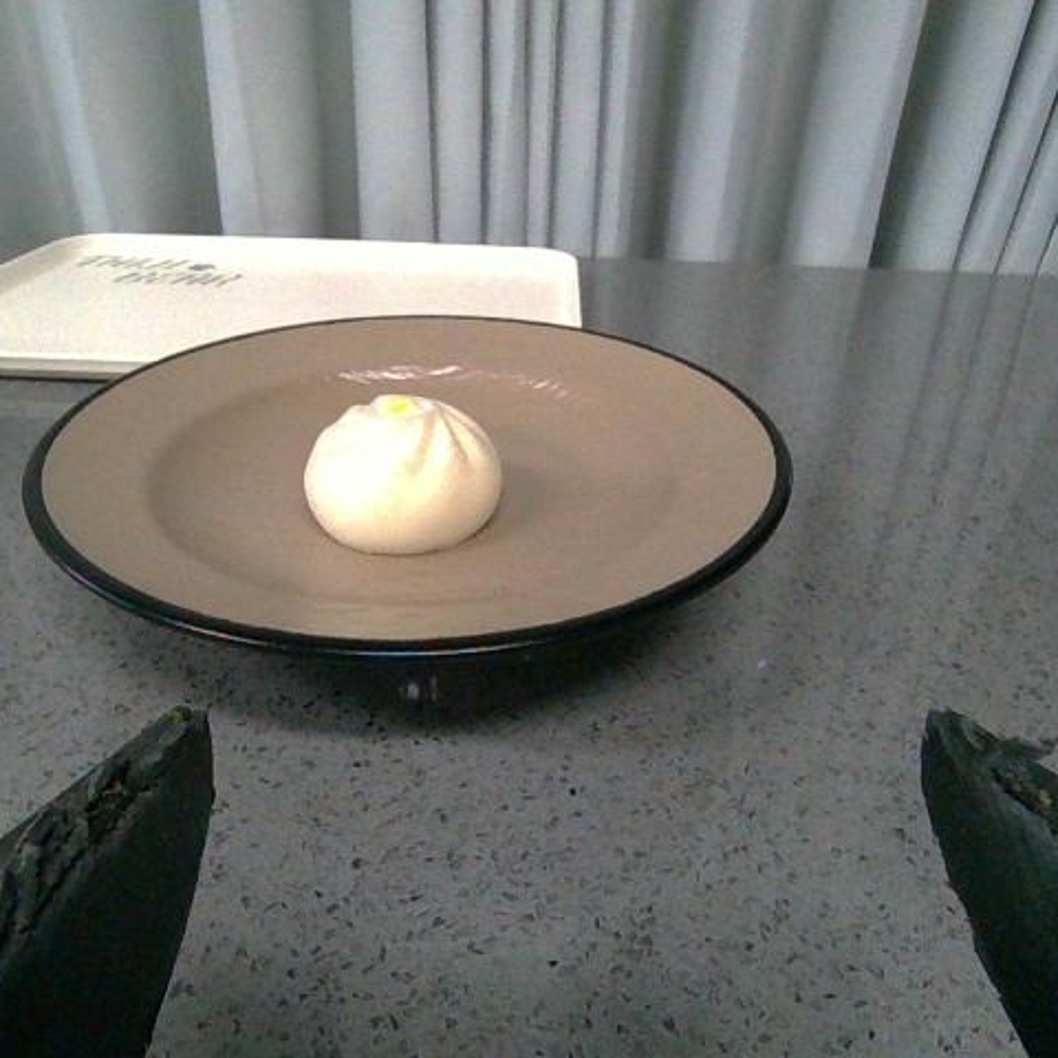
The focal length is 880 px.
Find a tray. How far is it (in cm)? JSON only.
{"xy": [91, 307], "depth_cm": 53.9}
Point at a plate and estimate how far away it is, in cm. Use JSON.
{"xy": [644, 472], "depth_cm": 28.8}
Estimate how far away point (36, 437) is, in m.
0.380
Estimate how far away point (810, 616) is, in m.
0.274
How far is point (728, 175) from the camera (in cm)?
65.2
